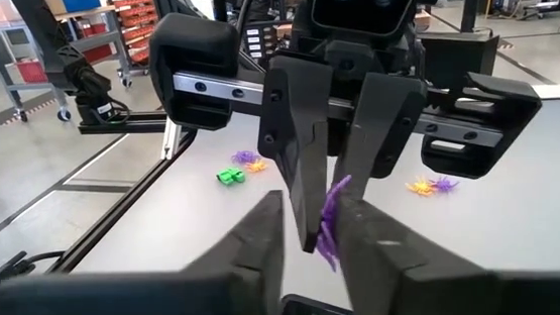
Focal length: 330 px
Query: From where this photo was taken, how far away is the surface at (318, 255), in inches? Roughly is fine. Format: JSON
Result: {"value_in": 13}
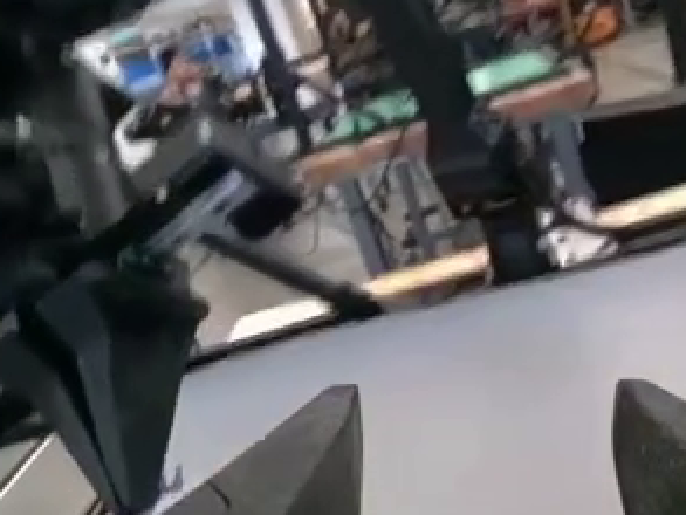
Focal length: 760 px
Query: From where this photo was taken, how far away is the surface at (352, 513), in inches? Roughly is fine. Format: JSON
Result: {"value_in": 4}
